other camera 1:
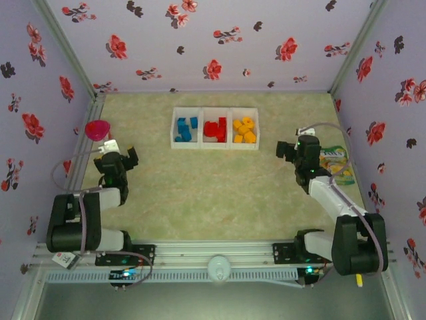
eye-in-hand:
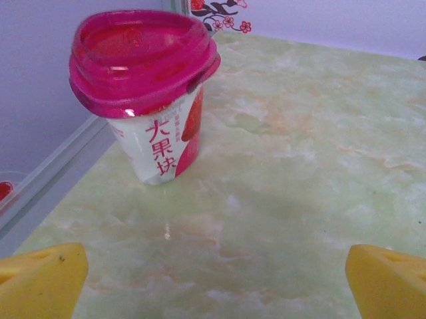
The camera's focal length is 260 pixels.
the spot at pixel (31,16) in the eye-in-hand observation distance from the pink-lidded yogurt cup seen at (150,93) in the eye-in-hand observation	198 millimetres
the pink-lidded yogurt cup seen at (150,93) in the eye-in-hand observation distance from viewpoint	142 millimetres
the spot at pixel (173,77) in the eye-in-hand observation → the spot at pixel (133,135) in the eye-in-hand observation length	47 millimetres
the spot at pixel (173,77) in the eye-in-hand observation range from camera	146 millimetres
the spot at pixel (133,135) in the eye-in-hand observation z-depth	166 millimetres
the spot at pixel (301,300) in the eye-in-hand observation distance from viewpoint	162 millimetres
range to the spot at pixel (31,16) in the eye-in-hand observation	245 millimetres
